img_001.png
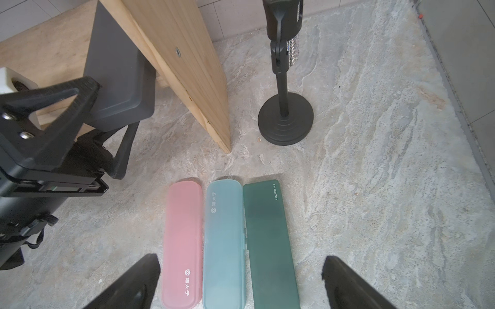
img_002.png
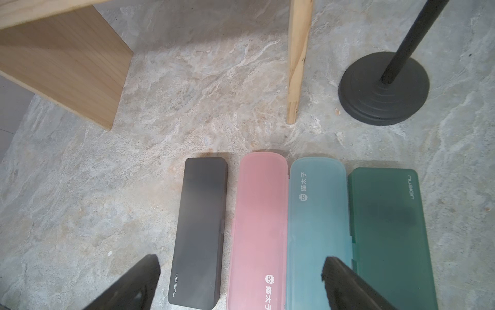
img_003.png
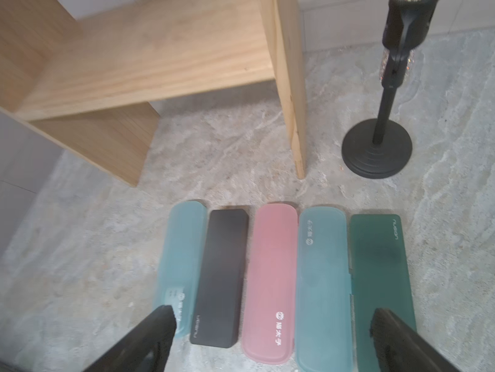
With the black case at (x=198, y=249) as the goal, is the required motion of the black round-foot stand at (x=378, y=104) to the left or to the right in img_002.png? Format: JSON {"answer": "left"}
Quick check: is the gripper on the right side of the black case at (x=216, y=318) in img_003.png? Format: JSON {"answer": true}
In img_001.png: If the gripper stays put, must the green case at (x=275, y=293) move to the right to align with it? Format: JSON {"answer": false}
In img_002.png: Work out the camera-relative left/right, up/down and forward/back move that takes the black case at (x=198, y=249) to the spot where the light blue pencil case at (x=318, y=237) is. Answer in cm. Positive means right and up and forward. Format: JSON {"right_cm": 16.2, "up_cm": 2.8, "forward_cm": -2.7}
